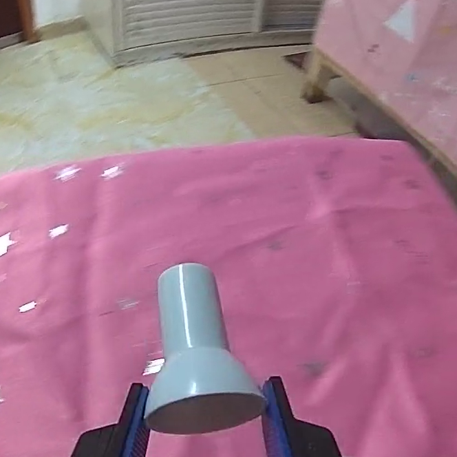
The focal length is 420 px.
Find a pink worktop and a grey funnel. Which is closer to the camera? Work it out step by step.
Pink worktop: at (374, 316), depth ≈ 22.7 cm
Grey funnel: at (195, 352), depth ≈ 11.1 cm
Comparison: 11.1 < 22.7
Closer: grey funnel
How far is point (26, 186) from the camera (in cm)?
26.0
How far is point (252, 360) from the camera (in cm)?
20.9
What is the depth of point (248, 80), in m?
1.731
